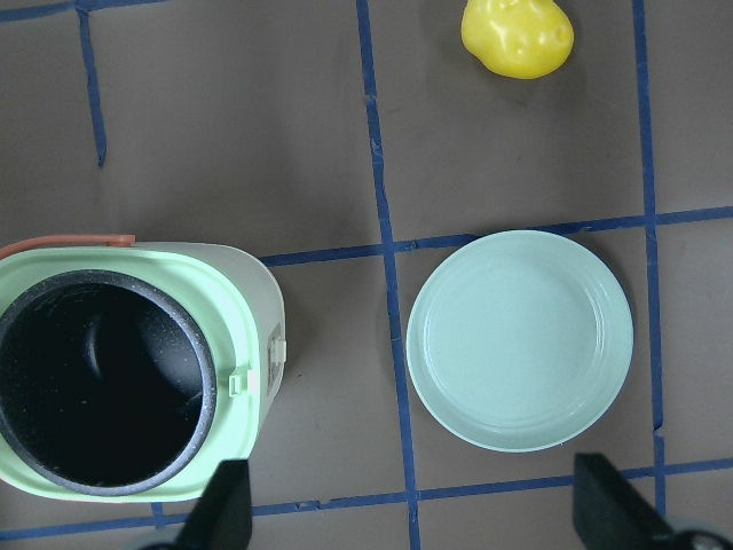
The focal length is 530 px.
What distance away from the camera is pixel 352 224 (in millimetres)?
480

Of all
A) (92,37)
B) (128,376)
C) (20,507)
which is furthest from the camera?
(20,507)

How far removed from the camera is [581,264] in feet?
1.54

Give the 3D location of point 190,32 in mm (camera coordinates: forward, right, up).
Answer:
(462, -160, 209)

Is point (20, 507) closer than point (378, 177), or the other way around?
point (378, 177)

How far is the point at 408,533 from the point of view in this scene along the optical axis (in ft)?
1.68

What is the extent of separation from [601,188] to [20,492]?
2.029 ft

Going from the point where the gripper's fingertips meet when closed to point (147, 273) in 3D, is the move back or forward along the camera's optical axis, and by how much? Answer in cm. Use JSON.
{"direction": "forward", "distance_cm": 14.7}

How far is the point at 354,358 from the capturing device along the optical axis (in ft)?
1.62

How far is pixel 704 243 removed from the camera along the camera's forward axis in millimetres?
481

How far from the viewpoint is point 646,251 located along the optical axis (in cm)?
48.2

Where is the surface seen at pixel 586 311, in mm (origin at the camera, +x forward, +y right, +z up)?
(479, 193, -36)

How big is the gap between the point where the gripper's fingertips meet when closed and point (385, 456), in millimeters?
364

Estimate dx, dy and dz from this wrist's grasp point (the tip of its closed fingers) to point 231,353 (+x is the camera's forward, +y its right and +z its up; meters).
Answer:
(0.152, -0.094, 0.012)

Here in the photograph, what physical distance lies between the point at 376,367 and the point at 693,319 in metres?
0.30

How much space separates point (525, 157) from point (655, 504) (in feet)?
1.17

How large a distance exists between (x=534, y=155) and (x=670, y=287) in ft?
0.58

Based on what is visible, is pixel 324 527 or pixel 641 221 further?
pixel 324 527

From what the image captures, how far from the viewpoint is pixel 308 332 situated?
49.1 cm

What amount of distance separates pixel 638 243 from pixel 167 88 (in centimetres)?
44.5

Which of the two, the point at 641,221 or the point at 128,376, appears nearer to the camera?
the point at 128,376

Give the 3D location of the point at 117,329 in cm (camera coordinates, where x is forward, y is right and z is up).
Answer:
(42.8, -20.7, -4.7)

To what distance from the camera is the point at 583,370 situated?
485 mm

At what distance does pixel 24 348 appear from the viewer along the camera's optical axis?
0.32 metres

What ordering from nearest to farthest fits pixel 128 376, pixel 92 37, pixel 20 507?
pixel 128 376, pixel 92 37, pixel 20 507

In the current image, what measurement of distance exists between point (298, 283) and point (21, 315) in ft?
0.74

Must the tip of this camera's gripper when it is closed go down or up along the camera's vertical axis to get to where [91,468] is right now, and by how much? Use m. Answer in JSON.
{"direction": "down", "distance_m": 0.062}
